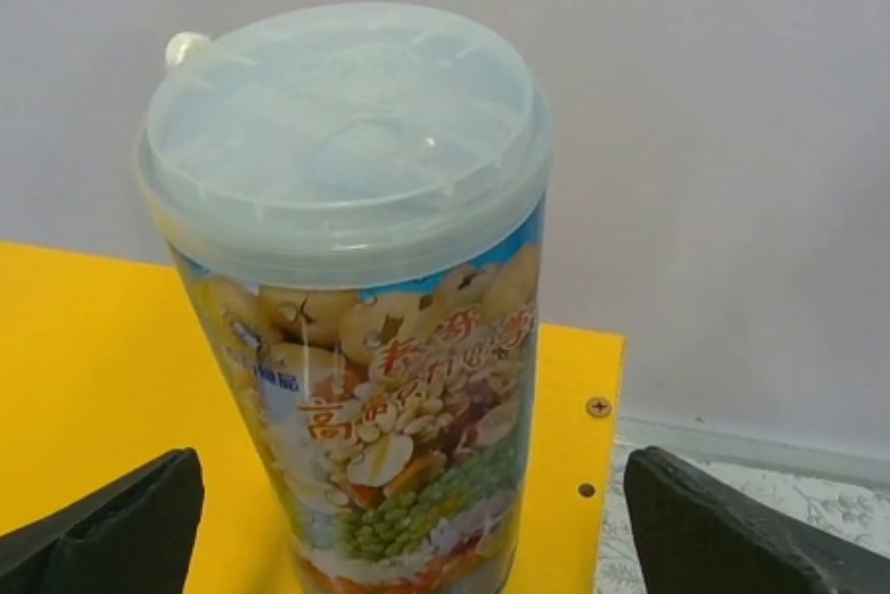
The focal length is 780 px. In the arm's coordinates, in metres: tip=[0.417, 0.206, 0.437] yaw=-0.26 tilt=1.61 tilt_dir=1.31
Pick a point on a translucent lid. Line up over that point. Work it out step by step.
Translucent lid: pixel (352, 144)
Where the gripper would land: (414, 463)
Error right in the image ≈ -0.005 m
Error up in the image ≈ 0.015 m
Image right, in the arm's axes = (cos(yaw), sin(yaw)) = (cos(-0.26), sin(-0.26)) = (0.966, -0.257)
Image up, in the arm's axes = (-sin(yaw), cos(yaw)) = (0.257, 0.966)
Move = error right × image right + error up × image up = -0.005 × (0.966, -0.257) + 0.015 × (0.257, 0.966) = (-0.001, 0.016) m
New position = tip + move = (0.417, 0.206) + (-0.001, 0.016) = (0.416, 0.222) m
Length of the move = √((-0.001)² + 0.016²) = 0.016 m
Lined up to begin with (within 0.02 m)? 0.016 < 0.02, so yes
